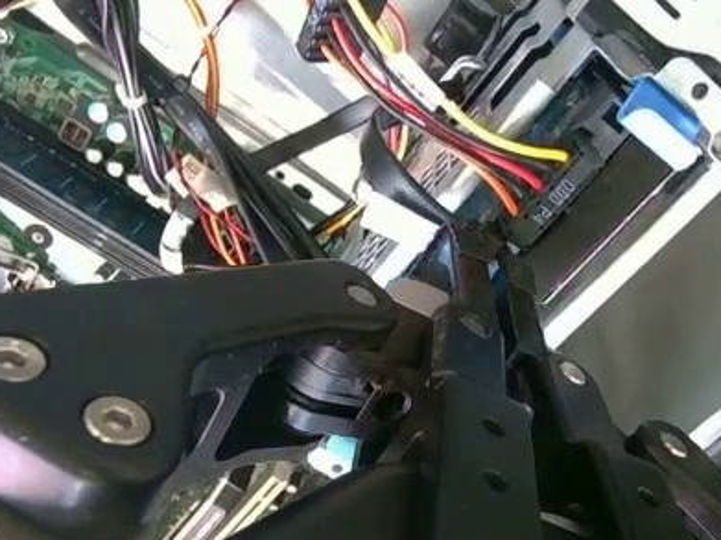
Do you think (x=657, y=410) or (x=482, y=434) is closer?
(x=482, y=434)

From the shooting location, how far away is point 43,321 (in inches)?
3.11

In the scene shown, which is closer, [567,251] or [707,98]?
[707,98]

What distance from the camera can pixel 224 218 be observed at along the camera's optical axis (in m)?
0.26

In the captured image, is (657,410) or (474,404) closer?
(474,404)

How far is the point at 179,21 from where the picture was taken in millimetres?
297

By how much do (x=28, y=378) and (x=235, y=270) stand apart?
0.03 metres

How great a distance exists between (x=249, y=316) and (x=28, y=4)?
0.25 metres

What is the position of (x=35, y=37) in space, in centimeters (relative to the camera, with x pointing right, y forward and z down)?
(-12.3, 29.6, -8.8)

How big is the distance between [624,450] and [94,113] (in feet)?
0.83

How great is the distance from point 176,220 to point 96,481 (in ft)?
0.65

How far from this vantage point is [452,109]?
6.23 inches

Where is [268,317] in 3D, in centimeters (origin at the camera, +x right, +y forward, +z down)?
(-1.2, 9.7, 0.6)

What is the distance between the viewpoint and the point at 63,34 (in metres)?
0.30

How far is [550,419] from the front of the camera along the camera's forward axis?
0.11 m

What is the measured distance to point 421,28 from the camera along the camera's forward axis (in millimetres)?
290

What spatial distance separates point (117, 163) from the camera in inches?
11.89

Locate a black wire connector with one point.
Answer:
(552, 196)
